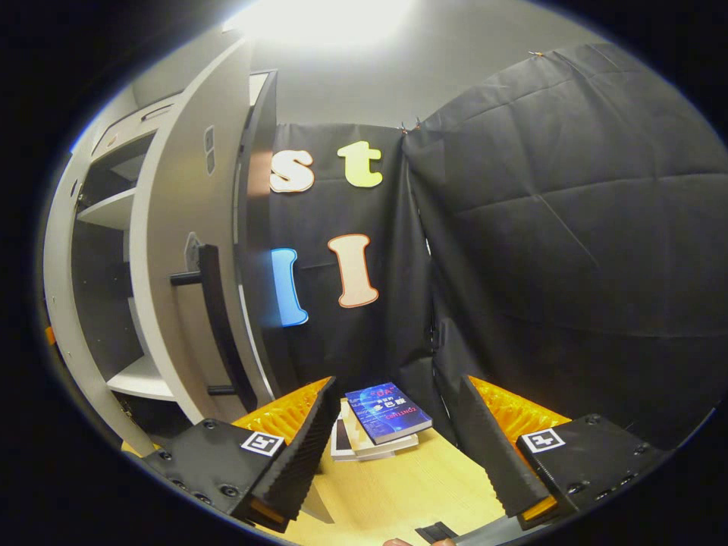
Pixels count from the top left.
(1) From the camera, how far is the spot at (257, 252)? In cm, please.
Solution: Approximately 41.9 cm
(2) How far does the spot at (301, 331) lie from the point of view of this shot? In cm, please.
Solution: Approximately 87.0 cm
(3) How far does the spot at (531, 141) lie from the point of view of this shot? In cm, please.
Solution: Approximately 43.7 cm
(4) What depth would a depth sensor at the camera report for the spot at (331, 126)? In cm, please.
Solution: Approximately 95.4 cm
